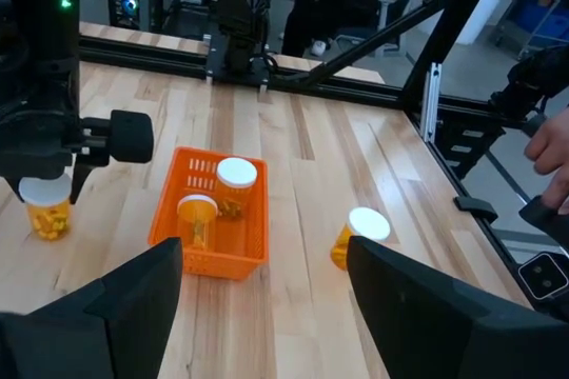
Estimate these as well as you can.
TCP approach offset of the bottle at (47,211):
20 cm
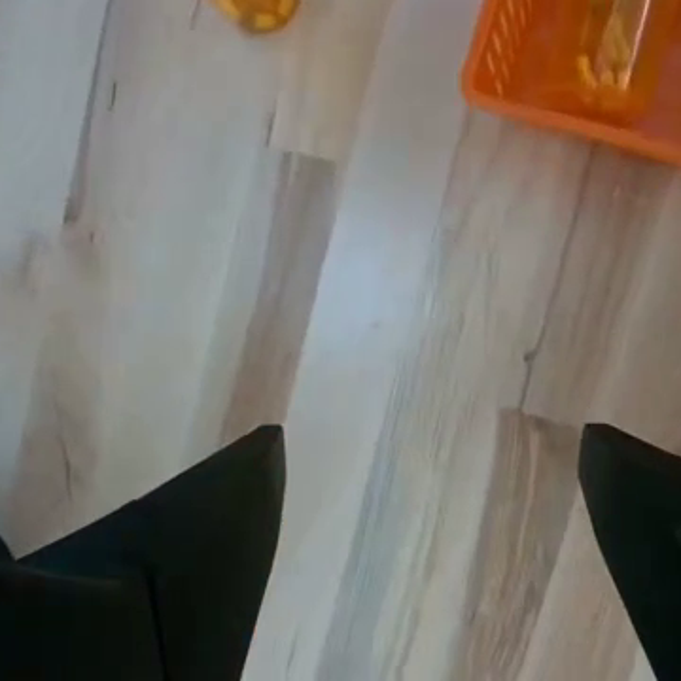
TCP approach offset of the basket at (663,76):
17 cm
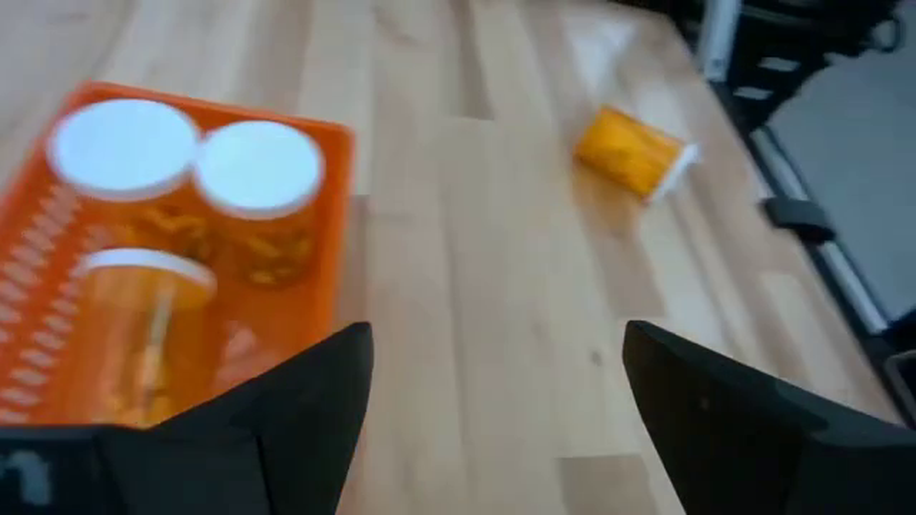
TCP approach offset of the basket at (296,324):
10 cm
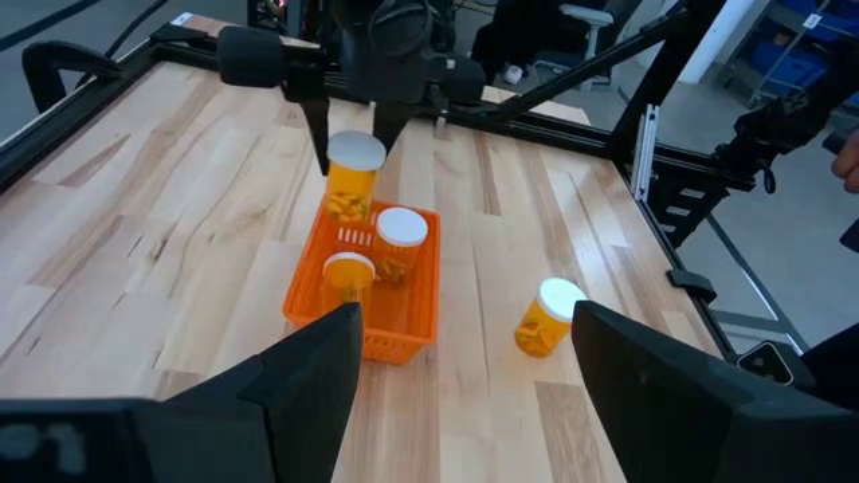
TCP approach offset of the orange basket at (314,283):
24 cm
